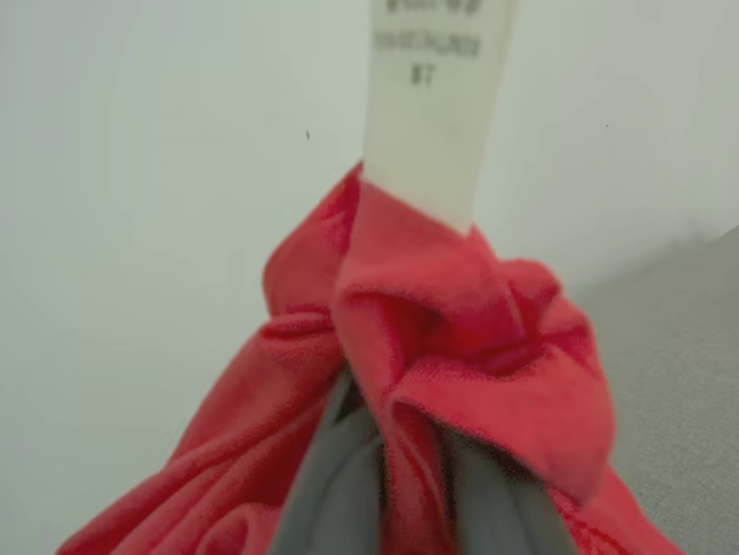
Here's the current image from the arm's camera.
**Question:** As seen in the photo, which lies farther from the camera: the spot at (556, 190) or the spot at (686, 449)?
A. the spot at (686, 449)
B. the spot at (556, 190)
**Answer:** B

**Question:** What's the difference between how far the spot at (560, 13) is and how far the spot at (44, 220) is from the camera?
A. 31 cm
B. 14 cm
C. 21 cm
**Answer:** A

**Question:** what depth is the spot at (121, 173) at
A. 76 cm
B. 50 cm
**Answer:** B

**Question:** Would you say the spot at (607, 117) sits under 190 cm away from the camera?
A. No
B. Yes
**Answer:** B

